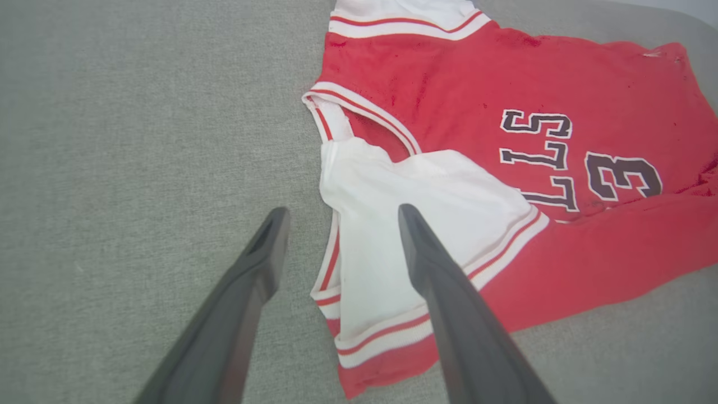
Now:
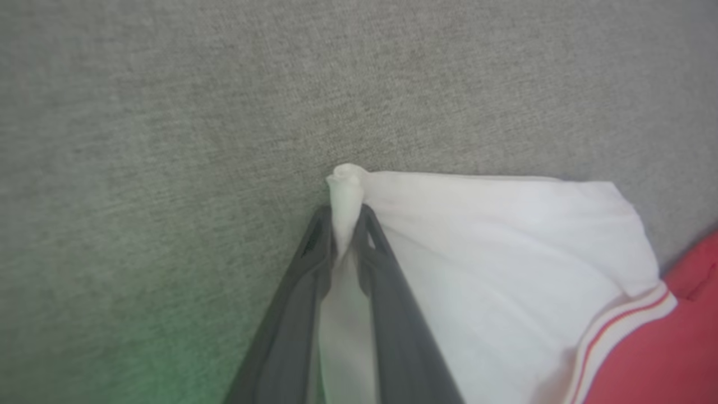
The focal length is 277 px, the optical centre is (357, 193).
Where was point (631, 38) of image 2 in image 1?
[506, 16]
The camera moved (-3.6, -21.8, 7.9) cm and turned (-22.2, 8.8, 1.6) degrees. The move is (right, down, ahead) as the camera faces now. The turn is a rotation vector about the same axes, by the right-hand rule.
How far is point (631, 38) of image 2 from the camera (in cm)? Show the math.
In image 1: (506, 16)
Lens distortion: too large to triangulate
Estimated depth: about 14.5 cm
